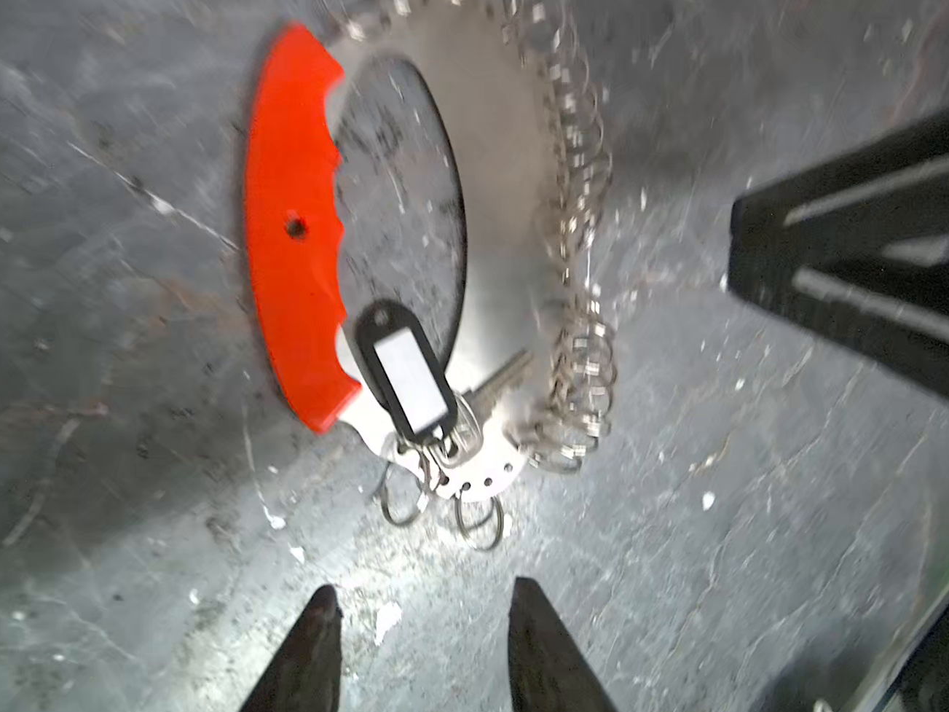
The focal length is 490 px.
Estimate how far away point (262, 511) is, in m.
0.15
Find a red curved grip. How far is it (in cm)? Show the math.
Location: (293, 159)
Opposite edges: (246, 231), (342, 226)
Size in pixels = √((342 - 246)² + (231 - 226)²) = 96 px
Actual size ≈ 3.0 cm
Depth = focal length · actual size / size in pixels = 490 · 3.0 / 96 = 15.3 cm
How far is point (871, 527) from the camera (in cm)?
29.0
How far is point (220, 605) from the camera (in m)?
0.15
